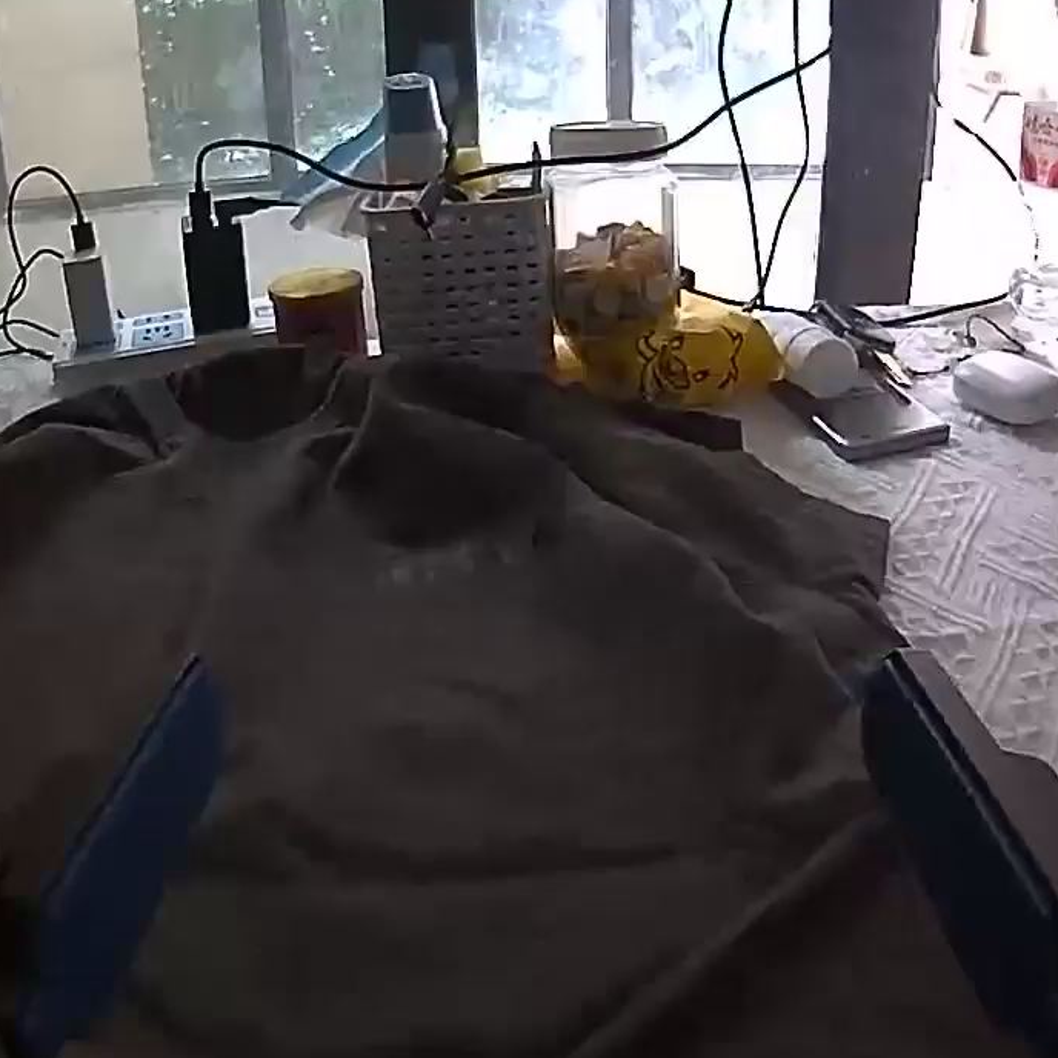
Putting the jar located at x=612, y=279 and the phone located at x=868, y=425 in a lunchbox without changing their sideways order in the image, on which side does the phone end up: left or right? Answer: right
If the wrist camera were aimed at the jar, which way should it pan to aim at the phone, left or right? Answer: right
